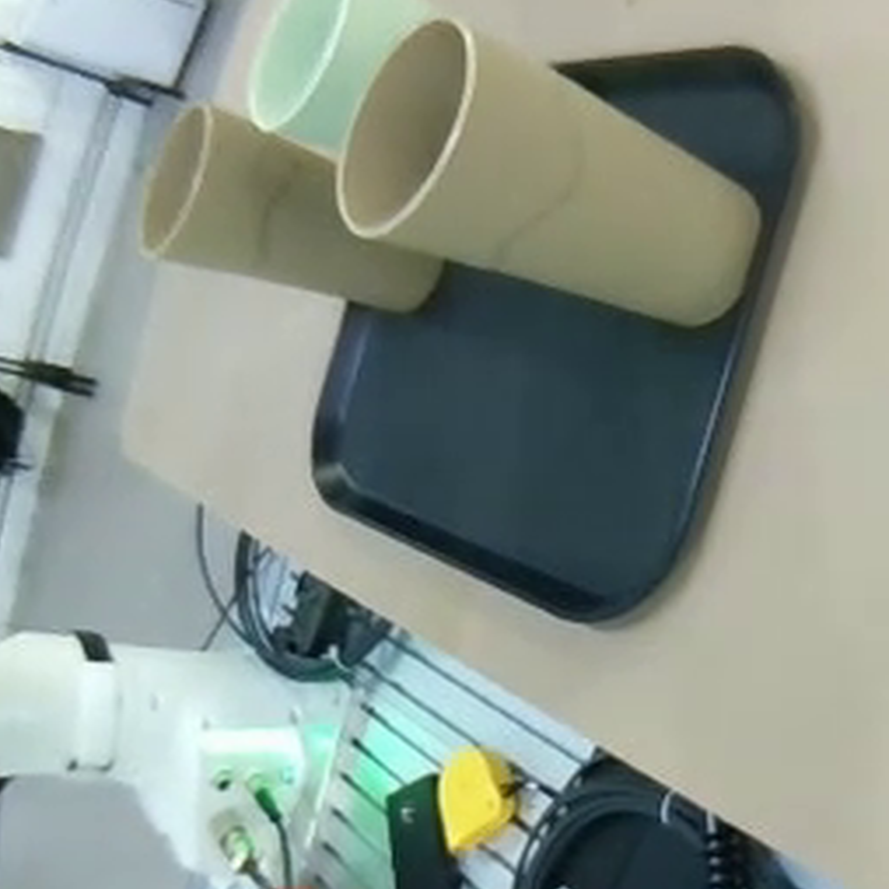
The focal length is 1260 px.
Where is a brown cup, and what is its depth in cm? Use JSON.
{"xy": [484, 159], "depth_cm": 40.4}
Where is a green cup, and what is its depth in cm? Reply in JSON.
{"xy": [320, 19], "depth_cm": 53.4}
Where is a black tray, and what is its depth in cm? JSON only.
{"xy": [530, 432], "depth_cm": 60.5}
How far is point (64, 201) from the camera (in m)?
3.825
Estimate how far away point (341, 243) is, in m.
0.636
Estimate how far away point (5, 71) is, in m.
3.541
